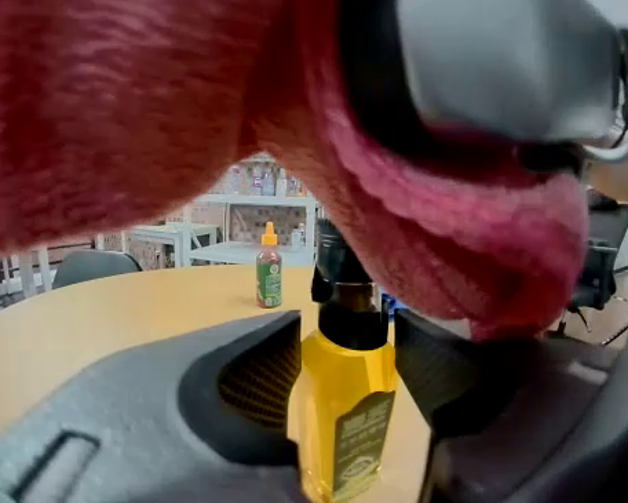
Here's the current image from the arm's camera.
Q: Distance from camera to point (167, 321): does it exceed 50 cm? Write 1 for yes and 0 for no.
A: 0
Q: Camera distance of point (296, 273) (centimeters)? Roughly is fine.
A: Looks like 70 cm.
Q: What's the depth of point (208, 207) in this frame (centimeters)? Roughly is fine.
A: About 209 cm from the camera.
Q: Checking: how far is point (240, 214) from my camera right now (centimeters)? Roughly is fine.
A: 207 cm, roughly.
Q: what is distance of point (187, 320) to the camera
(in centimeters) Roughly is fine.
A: Its depth is about 37 cm.
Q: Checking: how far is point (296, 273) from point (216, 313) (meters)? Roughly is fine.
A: Around 0.32 m.
